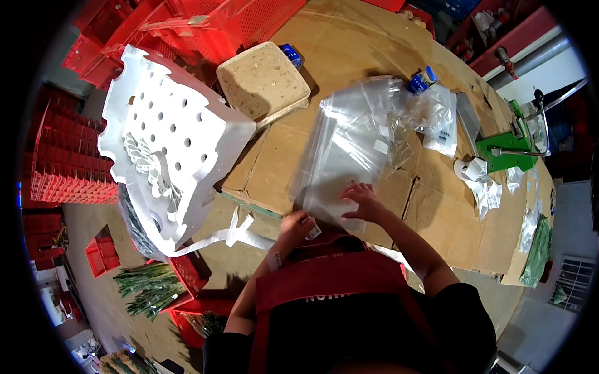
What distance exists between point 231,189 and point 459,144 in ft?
2.941

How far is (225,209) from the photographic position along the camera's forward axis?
138.1 cm

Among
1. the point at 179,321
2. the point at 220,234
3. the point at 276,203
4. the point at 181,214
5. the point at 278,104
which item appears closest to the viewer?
the point at 181,214

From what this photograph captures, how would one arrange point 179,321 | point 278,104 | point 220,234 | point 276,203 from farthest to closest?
point 179,321 → point 220,234 → point 276,203 → point 278,104

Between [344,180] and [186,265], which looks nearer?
[344,180]

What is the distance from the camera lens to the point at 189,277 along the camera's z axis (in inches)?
44.55

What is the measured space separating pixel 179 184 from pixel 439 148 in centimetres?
88.5

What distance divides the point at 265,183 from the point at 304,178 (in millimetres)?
117

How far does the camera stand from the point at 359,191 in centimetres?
51.9

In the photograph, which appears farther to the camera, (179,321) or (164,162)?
(179,321)

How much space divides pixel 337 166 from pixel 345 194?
0.312 ft

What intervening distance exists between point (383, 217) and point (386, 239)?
15.0 cm

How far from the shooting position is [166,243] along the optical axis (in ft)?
1.344

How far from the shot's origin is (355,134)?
1.869 feet

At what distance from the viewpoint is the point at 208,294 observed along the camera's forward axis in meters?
1.307

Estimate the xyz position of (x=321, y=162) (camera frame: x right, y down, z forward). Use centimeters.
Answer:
(1.9, -7.2, 56.7)

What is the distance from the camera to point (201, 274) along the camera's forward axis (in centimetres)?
125.6

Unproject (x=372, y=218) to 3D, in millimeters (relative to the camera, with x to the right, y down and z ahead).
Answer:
(149, 81, 476)

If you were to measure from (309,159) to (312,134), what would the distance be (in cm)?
7.7

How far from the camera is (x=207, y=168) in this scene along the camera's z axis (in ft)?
1.202

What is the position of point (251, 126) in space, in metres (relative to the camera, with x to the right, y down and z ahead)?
(-0.151, -0.144, 0.424)

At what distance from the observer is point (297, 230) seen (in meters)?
0.416
